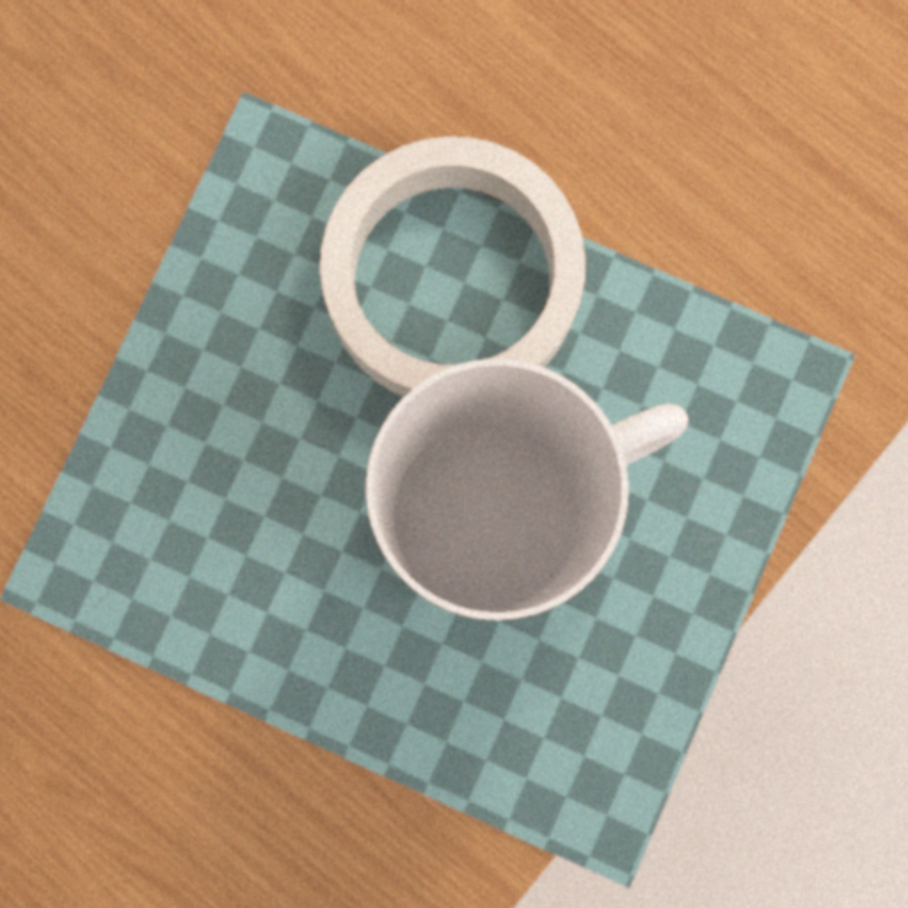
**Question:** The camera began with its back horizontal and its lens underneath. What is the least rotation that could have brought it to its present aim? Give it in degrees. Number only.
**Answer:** 8

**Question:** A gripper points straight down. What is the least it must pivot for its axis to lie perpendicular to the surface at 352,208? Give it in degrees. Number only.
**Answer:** 1

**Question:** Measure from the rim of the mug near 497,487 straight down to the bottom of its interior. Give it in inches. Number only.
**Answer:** 4

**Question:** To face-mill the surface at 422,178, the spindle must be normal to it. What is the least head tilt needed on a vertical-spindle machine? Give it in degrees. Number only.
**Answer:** 89

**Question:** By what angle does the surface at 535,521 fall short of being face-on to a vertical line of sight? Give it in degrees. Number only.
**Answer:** 0

